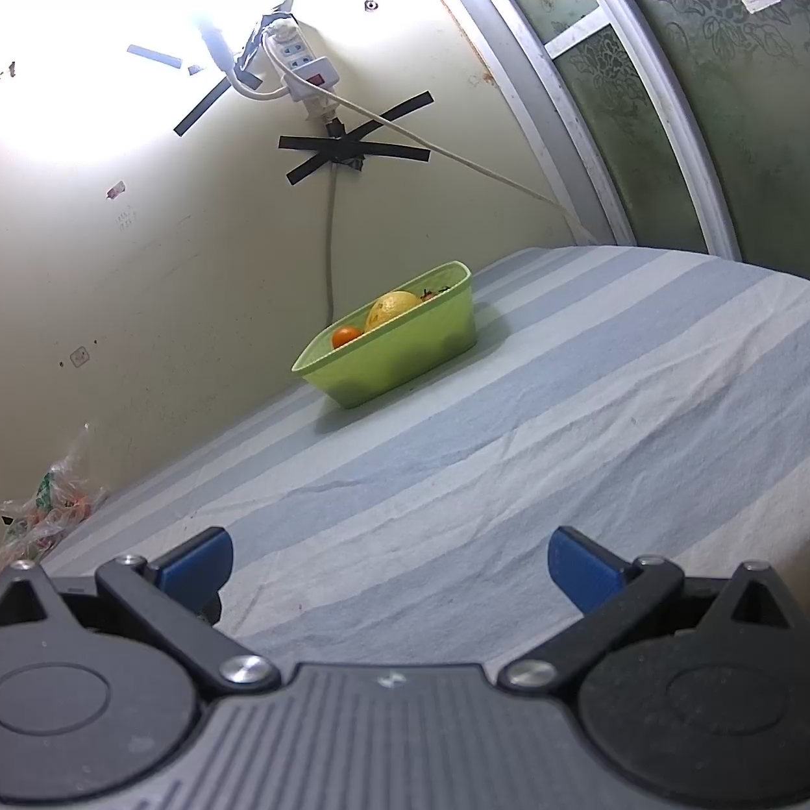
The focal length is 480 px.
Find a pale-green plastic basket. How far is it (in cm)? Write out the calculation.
Location: (433, 332)
Edge pixels: (311, 382), (471, 297)
Apparent size = √((471 − 311)² + (382 − 297)²) = 181 px
True size ≈ 14.6 cm
Distance from the camera = focal length × true size ÷ apparent size = 480 × 14.6 ÷ 181 = 38.7 cm
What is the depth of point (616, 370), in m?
0.247
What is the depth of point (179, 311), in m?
0.625
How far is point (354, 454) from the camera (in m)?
0.329
